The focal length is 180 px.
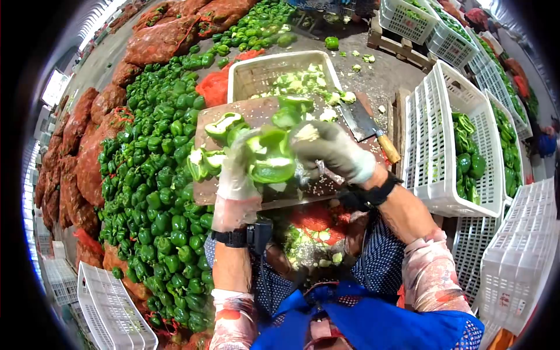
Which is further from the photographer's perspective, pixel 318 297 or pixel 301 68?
pixel 301 68

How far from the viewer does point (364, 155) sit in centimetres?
24.1

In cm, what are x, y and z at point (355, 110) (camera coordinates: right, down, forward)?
(17.0, -20.1, 46.4)

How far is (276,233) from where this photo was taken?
674 mm

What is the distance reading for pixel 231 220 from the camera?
0.267m

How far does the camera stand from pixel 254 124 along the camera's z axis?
46.6 cm

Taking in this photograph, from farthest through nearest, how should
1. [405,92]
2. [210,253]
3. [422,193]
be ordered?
[405,92] > [422,193] > [210,253]

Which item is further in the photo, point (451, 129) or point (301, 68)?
point (301, 68)

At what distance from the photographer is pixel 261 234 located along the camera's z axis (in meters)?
0.305

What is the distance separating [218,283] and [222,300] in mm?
33

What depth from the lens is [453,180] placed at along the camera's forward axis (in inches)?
12.07

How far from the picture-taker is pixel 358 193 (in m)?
0.279

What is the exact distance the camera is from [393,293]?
0.313 metres

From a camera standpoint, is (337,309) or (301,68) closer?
(337,309)

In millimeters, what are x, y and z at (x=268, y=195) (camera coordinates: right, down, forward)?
(-68, 36, 443)

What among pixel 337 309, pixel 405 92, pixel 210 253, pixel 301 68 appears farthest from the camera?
pixel 405 92

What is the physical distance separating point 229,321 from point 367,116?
574mm

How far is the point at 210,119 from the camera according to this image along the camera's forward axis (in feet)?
1.533

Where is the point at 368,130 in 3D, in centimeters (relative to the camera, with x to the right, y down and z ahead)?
(20.0, -13.8, 44.9)

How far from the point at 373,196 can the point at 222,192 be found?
0.770 ft

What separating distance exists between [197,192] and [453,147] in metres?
0.693

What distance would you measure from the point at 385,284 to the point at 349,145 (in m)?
0.323

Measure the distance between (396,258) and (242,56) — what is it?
116.9cm
